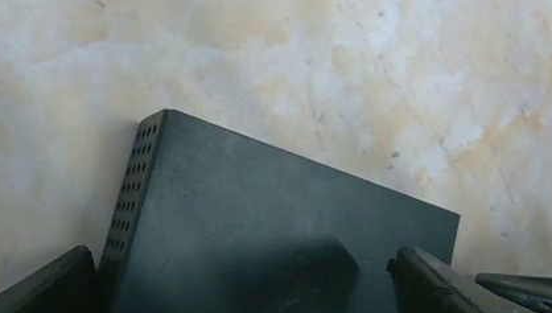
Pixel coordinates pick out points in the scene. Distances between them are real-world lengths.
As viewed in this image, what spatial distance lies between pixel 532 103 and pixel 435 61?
53 mm

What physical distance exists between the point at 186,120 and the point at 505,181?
0.14m

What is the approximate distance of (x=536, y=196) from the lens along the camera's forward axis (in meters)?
0.24

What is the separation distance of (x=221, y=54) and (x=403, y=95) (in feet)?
0.23

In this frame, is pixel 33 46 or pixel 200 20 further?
pixel 200 20

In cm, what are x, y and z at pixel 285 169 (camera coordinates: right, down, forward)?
(0.2, 0.4, 15.0)

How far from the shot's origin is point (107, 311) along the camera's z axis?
129 mm

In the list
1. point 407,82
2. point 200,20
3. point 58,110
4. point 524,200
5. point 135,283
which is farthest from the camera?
point 524,200

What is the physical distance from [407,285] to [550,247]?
127mm

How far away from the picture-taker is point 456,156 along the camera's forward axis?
0.710 ft

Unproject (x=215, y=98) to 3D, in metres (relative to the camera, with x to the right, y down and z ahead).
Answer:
(-0.018, -0.017, 0.172)

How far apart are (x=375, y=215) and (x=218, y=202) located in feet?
0.15

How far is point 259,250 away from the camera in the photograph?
144mm

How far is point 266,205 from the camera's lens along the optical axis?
14.6cm

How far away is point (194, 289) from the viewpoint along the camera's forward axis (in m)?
0.14

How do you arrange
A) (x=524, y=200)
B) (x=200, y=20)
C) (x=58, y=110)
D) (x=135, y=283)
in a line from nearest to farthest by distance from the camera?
(x=135, y=283)
(x=58, y=110)
(x=200, y=20)
(x=524, y=200)

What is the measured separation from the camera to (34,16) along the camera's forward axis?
0.15 metres

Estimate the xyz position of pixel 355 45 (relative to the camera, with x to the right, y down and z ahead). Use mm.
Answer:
(27, -37, 198)

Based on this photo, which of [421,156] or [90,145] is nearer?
[90,145]

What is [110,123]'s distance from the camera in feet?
0.51

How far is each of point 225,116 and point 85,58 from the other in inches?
1.72

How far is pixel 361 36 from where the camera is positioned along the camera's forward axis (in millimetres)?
200

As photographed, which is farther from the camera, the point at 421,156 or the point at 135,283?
the point at 421,156
